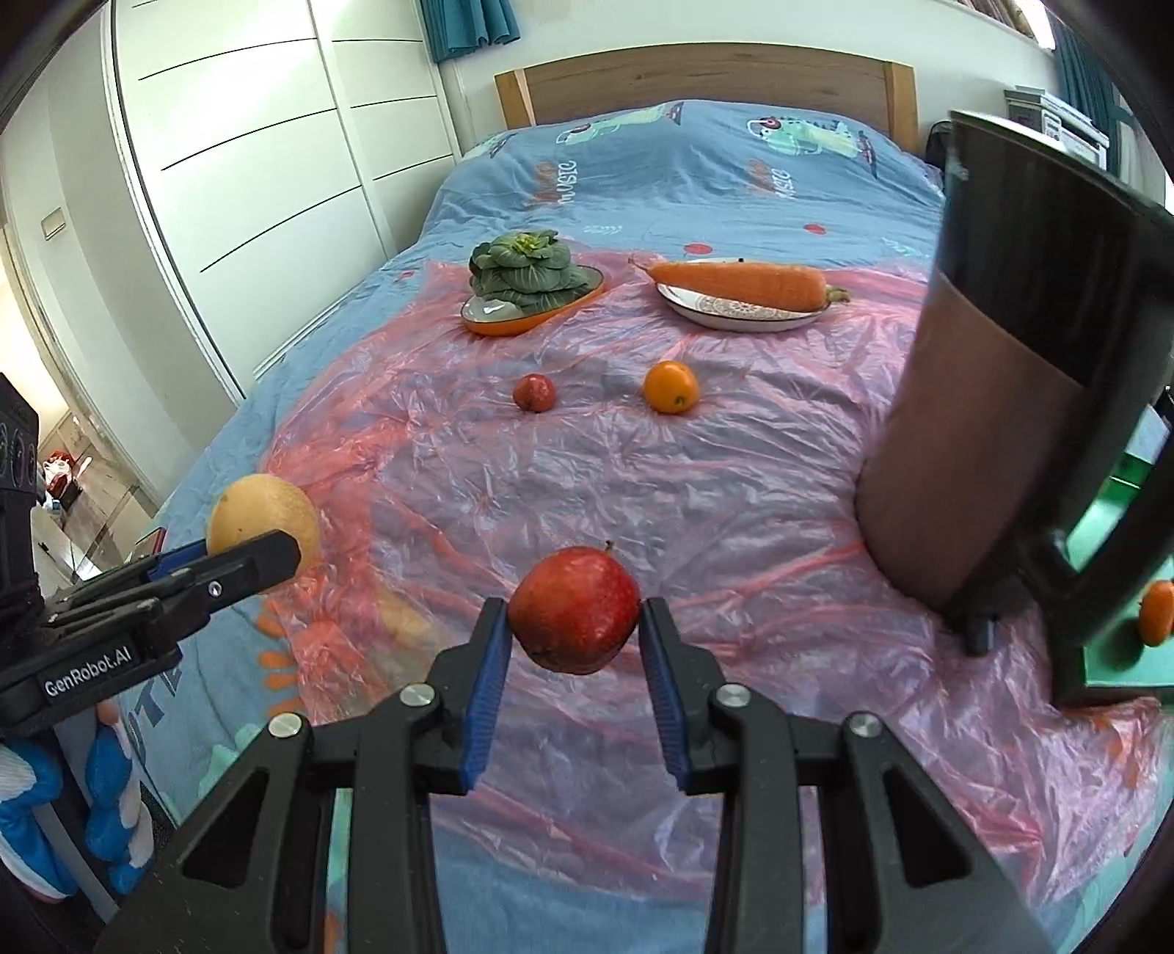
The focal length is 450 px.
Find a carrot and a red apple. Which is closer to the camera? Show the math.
Carrot: pixel (760, 282), depth ≈ 38.3 cm
Red apple: pixel (572, 614), depth ≈ 10.5 cm
Comparison: 10.5 < 38.3
Closer to the camera: red apple
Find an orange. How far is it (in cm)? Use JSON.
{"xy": [670, 385], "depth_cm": 31.2}
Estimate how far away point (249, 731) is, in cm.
20.6
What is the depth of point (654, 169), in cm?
84.8
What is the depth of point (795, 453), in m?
0.268
